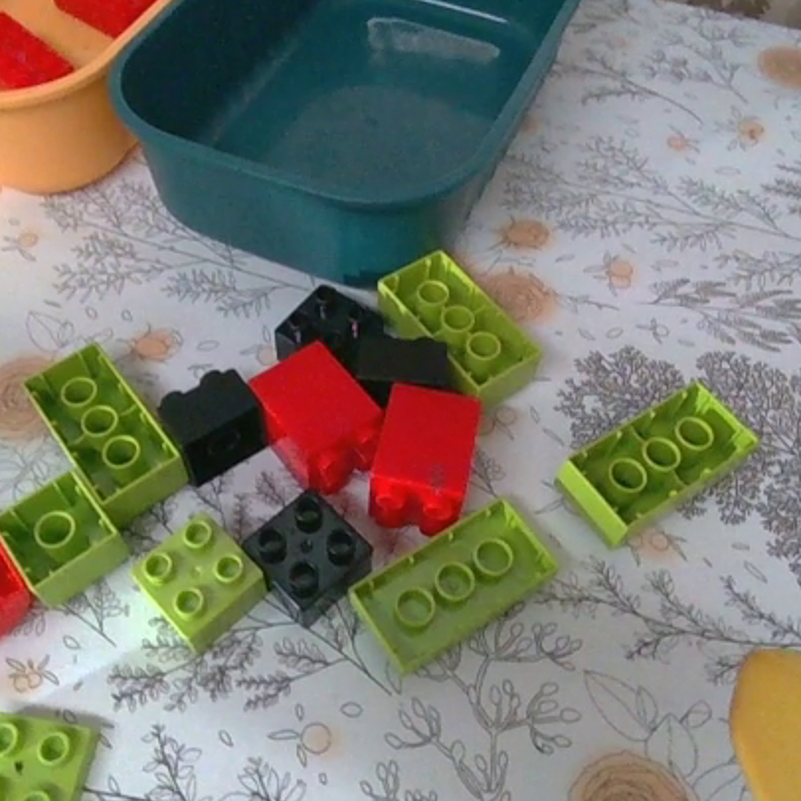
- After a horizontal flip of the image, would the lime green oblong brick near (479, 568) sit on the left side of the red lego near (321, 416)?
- yes
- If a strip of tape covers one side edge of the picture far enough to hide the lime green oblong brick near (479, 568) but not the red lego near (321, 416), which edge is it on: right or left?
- right
